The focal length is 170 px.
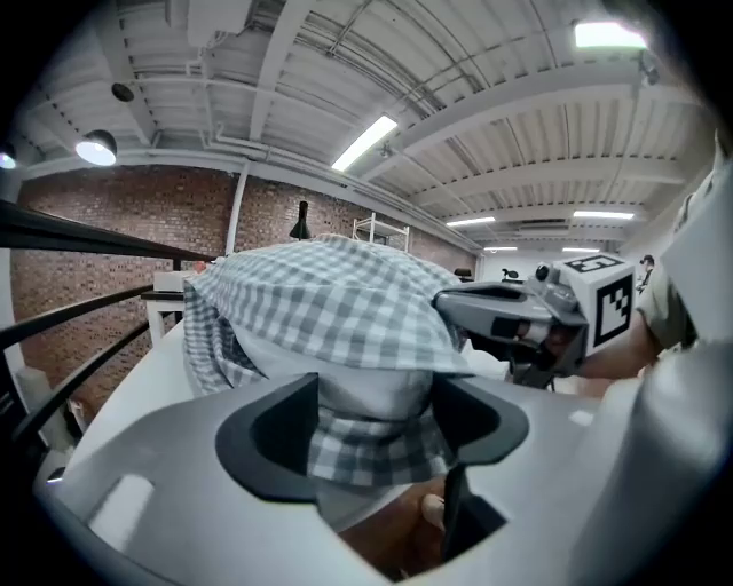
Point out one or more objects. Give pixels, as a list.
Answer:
- white pillow (373, 395)

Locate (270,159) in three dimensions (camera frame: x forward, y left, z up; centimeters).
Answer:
(206.4, 154.8, 197.4)

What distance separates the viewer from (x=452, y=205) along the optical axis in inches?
151.56

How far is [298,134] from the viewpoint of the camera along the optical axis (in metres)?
1.98

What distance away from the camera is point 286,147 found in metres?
2.24

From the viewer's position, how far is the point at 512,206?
3.24m

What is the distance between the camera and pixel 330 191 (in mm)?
2987

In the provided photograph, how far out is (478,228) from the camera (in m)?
4.47

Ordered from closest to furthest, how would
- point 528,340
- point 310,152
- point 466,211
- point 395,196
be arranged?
point 528,340, point 310,152, point 395,196, point 466,211

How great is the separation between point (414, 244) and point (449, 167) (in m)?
2.09

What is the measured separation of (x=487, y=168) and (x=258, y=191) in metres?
3.87

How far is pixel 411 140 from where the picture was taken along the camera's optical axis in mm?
1820

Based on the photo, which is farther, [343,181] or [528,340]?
[343,181]

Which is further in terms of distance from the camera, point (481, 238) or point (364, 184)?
point (481, 238)

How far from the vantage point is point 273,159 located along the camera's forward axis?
2.08 meters

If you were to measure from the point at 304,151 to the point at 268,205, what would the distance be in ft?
3.68

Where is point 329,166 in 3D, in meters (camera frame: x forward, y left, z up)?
(2.447, 0.699, 1.996)

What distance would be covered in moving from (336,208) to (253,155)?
1701 mm
